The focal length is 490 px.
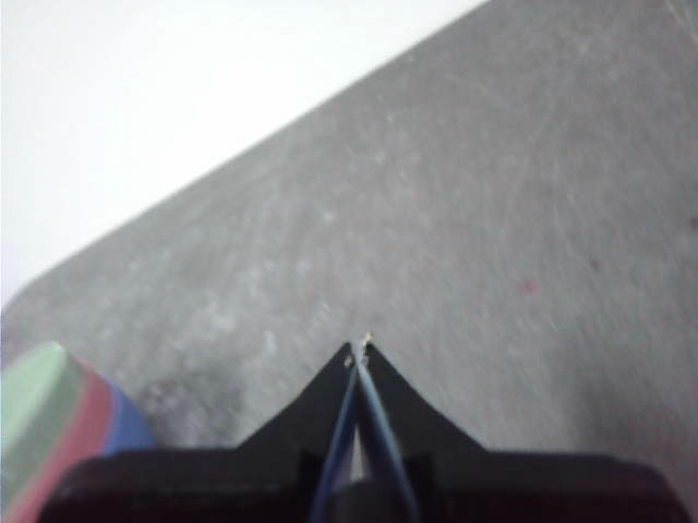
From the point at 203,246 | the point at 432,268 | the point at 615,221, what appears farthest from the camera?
the point at 203,246

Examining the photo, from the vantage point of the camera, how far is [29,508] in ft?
0.801

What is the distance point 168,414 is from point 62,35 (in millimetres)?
607

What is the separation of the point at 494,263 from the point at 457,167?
134 millimetres

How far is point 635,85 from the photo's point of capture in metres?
0.367

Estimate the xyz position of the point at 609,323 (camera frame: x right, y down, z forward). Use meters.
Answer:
(0.126, 0.032, 0.248)

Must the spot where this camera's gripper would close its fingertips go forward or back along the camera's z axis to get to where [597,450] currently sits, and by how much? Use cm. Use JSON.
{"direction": "forward", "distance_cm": 7.7}

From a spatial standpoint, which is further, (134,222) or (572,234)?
(134,222)

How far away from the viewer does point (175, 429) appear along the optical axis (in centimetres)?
38.1

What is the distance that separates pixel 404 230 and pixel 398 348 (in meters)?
0.120

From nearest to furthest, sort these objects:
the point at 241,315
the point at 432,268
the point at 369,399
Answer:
the point at 369,399 < the point at 432,268 < the point at 241,315

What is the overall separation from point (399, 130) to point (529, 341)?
0.337 meters

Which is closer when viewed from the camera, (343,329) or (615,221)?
(615,221)

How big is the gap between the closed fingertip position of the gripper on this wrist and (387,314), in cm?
21.0

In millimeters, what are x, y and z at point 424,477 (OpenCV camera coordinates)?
(9, 28, 63)

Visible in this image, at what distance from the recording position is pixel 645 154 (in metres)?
0.314

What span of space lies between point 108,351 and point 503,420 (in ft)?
1.517

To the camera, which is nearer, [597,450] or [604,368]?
[597,450]

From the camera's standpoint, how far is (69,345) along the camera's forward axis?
62.3 cm

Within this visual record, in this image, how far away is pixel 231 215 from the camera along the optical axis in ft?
2.092

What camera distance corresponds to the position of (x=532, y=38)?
1.706 feet

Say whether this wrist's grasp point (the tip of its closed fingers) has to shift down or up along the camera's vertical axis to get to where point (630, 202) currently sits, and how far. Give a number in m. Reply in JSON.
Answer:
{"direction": "up", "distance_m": 0.060}

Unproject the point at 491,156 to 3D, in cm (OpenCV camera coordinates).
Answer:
(11.1, -8.6, 40.8)

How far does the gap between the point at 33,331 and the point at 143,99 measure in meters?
0.391

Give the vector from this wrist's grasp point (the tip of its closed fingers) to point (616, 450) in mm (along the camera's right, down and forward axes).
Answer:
(109, 54, 73)

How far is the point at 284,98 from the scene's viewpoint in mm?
769

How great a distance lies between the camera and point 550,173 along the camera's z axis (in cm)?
35.1
